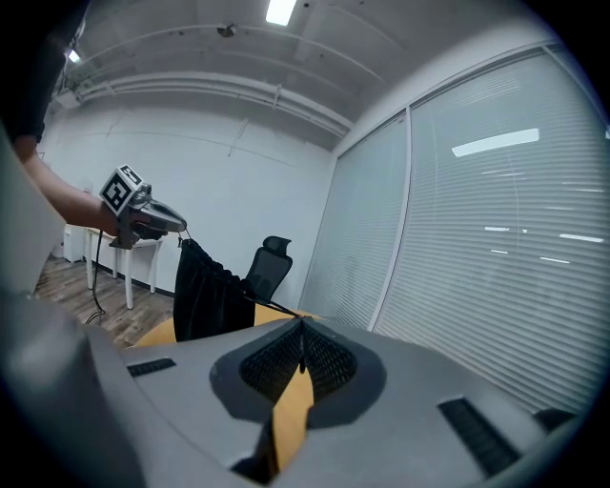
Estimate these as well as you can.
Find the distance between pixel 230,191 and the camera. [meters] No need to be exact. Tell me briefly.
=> Roughly 1.5 m from the viewpoint.
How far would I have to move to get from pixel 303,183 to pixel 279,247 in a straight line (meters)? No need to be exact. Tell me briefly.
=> Just about 1.0 m.
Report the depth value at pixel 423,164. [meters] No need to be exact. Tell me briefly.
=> About 0.6 m.
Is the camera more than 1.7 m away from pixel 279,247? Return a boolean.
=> False
